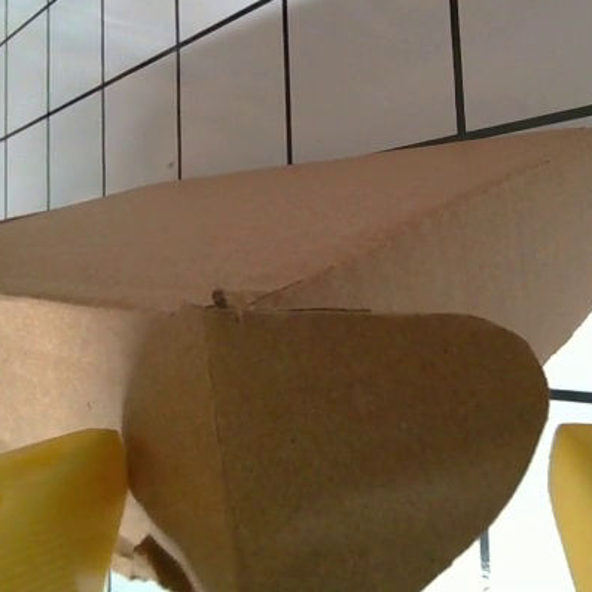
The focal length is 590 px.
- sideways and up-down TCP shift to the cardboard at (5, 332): left by 6.4 centimeters; up by 0.6 centimeters
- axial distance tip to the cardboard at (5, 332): 2.5 centimeters
